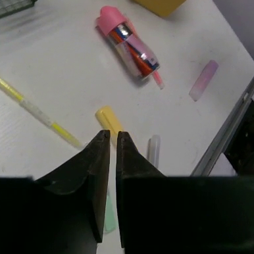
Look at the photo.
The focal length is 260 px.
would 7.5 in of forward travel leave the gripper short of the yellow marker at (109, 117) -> no
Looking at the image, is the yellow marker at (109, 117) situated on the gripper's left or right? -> left
